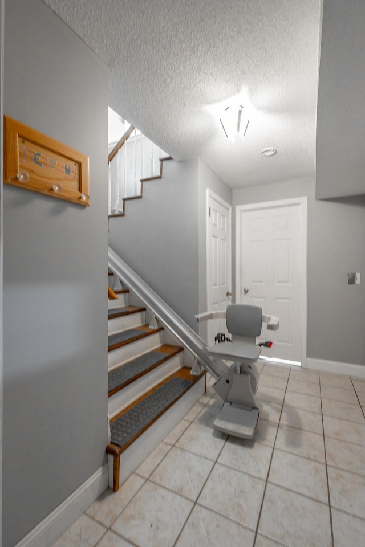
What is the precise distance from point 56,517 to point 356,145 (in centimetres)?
295

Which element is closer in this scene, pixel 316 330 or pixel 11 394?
pixel 11 394

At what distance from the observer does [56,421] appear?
1209 millimetres

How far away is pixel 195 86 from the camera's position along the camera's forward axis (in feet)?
5.56

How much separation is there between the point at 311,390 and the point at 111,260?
2.70 metres

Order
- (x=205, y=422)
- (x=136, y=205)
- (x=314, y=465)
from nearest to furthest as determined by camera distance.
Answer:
(x=314, y=465) < (x=205, y=422) < (x=136, y=205)

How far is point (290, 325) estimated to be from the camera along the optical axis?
3.46m

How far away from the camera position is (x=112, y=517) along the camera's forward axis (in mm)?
1290

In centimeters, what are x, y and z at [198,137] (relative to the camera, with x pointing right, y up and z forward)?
(15, 126, 232)

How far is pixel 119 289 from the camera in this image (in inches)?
121

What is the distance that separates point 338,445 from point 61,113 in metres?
2.76

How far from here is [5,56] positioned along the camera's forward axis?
1005 mm

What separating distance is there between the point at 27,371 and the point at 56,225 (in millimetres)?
672

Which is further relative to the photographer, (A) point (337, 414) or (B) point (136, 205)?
(B) point (136, 205)

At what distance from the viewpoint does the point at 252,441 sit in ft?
6.18

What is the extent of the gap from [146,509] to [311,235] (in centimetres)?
324

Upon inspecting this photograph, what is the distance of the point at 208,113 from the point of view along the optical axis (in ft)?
6.45

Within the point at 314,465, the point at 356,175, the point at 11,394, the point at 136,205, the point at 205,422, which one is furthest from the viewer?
the point at 136,205

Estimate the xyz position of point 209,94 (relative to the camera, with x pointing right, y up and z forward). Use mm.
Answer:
(190, 1255, 1765)

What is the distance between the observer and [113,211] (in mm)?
3447

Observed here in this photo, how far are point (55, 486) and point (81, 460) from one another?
0.16 meters

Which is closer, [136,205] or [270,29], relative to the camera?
[270,29]

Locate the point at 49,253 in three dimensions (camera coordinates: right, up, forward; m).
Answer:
(-0.63, 0.10, 1.19)
